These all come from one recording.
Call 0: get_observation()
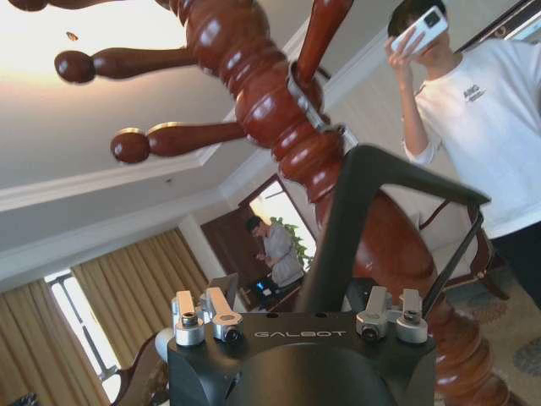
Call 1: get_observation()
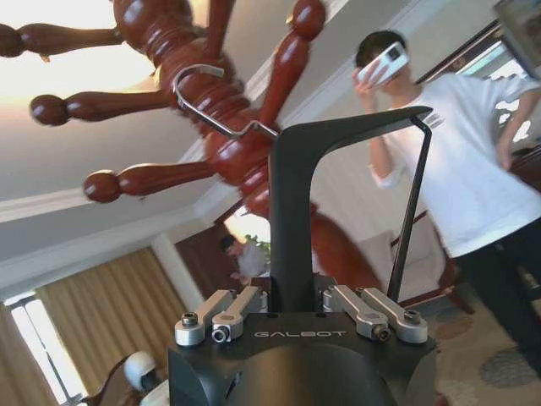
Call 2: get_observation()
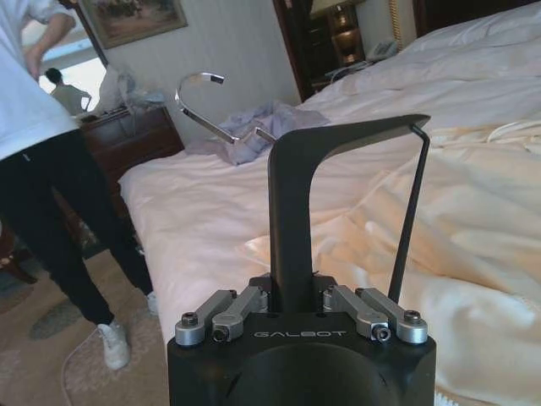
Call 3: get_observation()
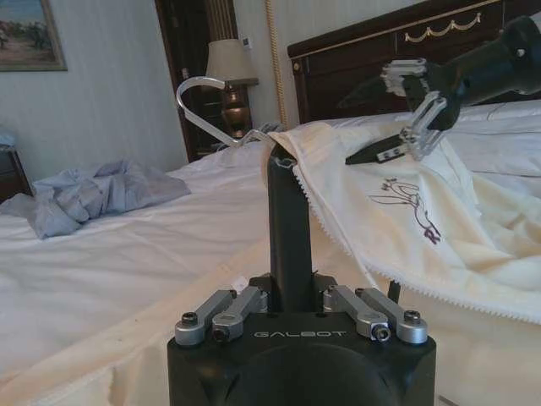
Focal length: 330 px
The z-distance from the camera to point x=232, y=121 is 8 feet.
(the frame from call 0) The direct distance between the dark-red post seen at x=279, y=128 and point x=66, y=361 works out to 14 feet.
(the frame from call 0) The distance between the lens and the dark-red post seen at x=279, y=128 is 1 foot.
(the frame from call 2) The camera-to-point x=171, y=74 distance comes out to 11 feet.
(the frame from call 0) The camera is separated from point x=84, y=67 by 1 foot.
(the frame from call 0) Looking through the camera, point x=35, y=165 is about 8 feet away.
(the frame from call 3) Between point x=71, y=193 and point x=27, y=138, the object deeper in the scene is point x=27, y=138.
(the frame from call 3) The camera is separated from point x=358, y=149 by 1 foot.
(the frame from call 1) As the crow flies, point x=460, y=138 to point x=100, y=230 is 12 feet.
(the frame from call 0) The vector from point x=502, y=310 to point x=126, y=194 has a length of 11 feet.
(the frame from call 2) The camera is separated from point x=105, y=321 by 5 feet.
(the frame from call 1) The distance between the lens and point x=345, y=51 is 10 feet.
